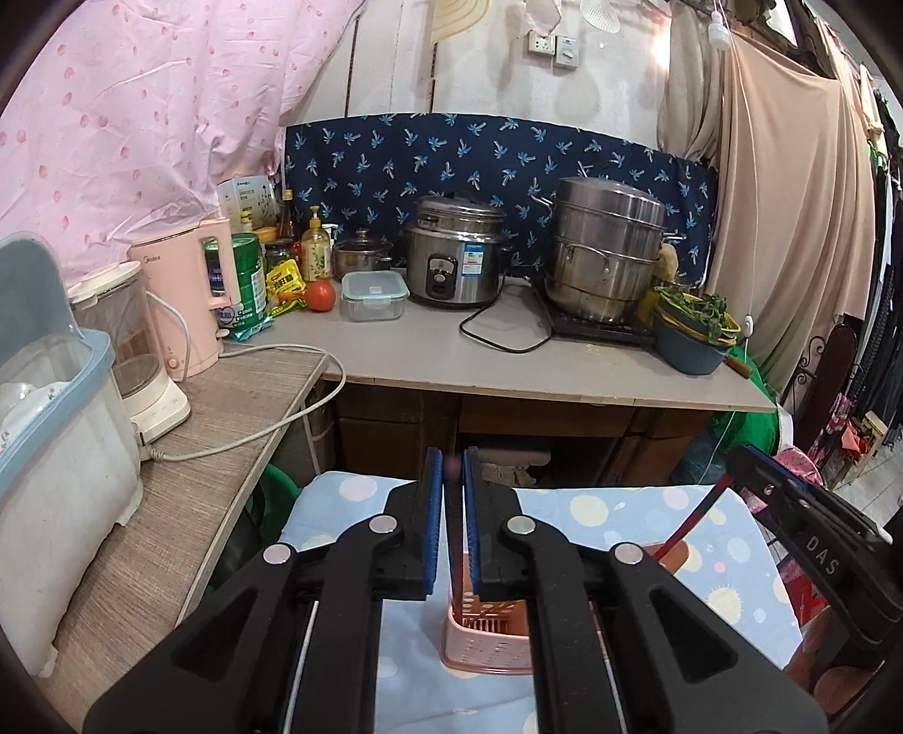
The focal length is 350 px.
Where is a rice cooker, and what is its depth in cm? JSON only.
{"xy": [455, 257], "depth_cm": 76.4}
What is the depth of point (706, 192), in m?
0.824
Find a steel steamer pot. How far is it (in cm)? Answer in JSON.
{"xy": [607, 249], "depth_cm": 66.2}
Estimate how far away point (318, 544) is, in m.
0.337
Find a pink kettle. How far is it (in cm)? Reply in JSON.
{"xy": [187, 294], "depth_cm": 42.2}
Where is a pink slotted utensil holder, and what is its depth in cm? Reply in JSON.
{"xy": [486, 638], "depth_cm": 16.4}
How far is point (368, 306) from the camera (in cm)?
71.5
